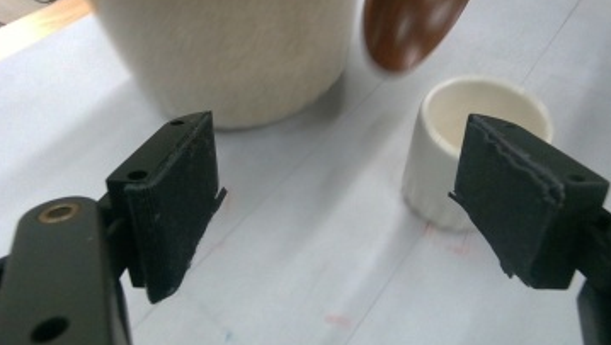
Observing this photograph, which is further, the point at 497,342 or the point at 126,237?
the point at 497,342

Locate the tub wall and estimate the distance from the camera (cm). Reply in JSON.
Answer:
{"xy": [234, 45], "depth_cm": 19.7}

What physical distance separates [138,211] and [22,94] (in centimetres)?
32.2

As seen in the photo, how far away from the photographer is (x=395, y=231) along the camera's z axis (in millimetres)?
224

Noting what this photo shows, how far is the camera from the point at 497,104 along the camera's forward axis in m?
0.20

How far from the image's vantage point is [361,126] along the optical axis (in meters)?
0.27

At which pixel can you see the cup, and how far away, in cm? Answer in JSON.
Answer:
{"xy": [431, 169], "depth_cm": 18.9}

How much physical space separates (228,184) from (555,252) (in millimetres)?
201

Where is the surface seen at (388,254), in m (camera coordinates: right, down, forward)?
(0.049, 0.048, 0.216)

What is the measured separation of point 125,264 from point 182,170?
24 millimetres

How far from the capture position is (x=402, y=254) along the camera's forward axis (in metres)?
0.21

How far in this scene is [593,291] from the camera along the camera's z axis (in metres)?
0.07

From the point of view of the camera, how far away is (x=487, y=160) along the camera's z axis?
9.9 centimetres

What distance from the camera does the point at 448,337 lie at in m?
0.19

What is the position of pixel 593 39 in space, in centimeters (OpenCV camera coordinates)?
(25.9, -12.0, 32.4)

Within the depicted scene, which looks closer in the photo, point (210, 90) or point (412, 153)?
point (412, 153)

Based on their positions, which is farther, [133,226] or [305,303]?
[305,303]

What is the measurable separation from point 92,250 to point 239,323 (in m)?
0.15

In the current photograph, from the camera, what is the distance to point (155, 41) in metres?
0.20
